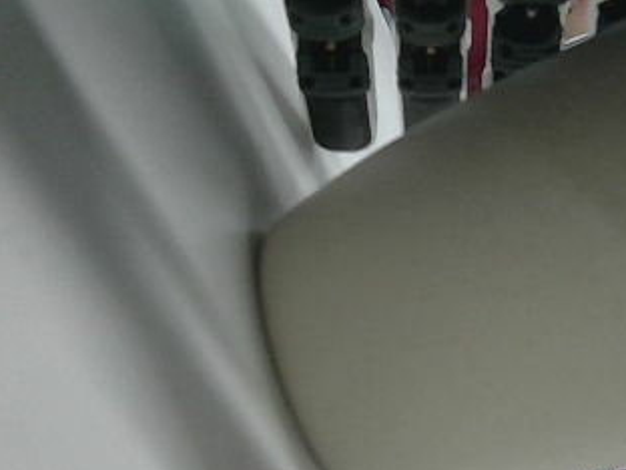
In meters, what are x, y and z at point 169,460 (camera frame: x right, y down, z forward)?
(-0.017, 0.027, 0.115)

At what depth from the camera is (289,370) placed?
0.160 metres

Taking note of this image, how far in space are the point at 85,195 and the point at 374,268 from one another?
2.00 inches

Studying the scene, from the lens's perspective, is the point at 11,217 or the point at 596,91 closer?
the point at 11,217

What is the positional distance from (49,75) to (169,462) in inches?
1.96

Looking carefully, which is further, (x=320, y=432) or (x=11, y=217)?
(x=320, y=432)

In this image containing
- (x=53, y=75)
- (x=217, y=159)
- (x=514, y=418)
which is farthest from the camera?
(x=217, y=159)

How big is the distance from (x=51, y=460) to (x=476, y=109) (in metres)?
0.088

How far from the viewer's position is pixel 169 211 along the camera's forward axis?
0.140 metres

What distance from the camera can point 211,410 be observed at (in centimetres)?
13.1

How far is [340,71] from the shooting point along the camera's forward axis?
8.40 inches

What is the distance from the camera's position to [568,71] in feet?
0.463

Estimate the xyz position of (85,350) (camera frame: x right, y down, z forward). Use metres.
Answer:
(-0.024, 0.012, 0.106)

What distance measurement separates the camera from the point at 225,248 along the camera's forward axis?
0.519 feet

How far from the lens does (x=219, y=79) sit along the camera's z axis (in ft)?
0.620

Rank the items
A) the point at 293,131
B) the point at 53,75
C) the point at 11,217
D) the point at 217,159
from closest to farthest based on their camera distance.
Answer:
the point at 11,217, the point at 53,75, the point at 217,159, the point at 293,131

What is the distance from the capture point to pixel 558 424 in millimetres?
141

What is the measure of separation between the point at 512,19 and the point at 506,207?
0.069 m

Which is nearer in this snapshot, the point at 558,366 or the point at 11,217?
the point at 11,217

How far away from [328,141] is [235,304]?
9.1 centimetres

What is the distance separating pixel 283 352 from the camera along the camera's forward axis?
0.161m

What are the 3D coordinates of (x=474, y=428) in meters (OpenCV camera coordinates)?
(0.026, 0.031, 0.147)
